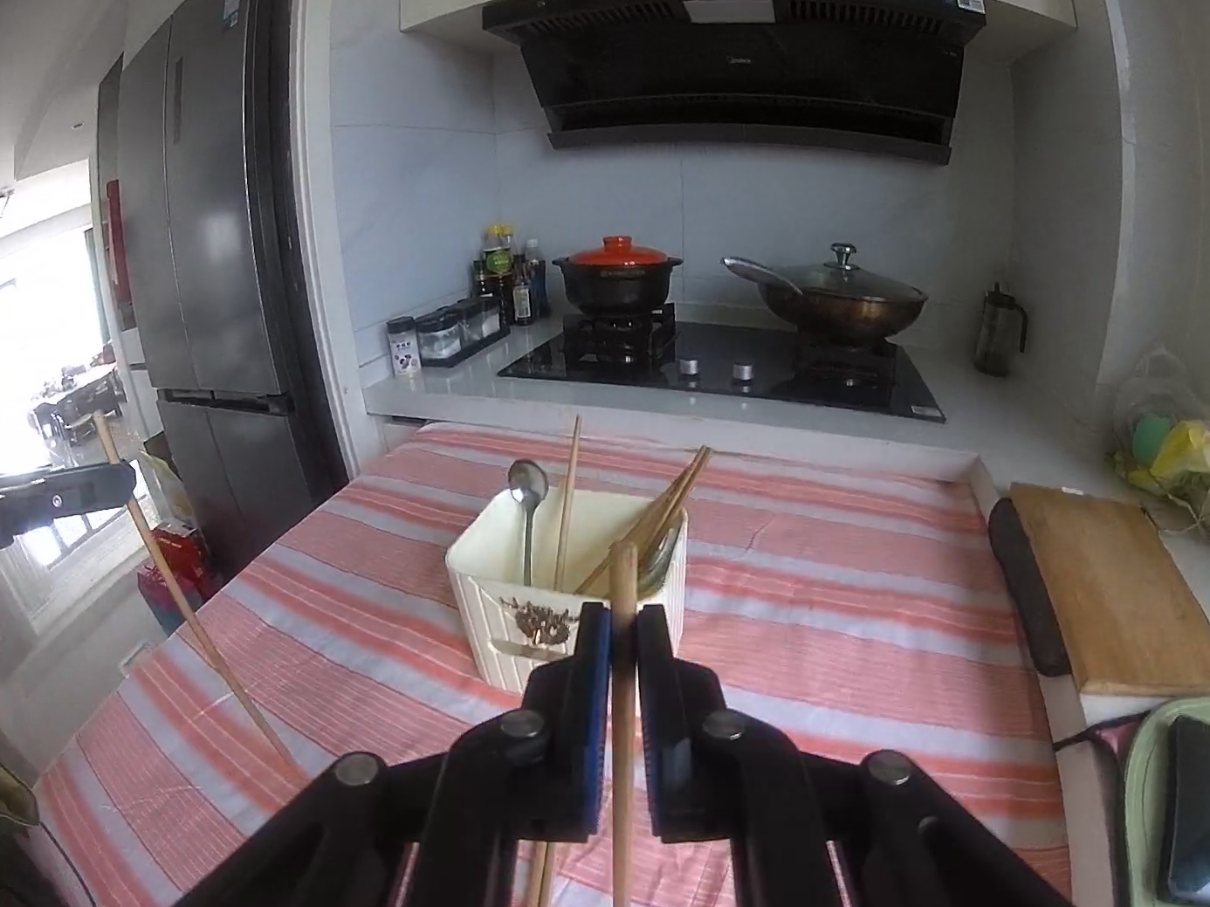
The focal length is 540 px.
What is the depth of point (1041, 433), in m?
0.679
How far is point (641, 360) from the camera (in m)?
0.969
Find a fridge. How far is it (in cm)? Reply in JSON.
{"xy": [218, 291], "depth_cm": 87.5}
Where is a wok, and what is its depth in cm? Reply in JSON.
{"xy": [849, 303], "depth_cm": 76.4}
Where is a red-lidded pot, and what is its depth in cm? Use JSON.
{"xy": [621, 275], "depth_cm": 92.6}
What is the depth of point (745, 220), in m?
1.111
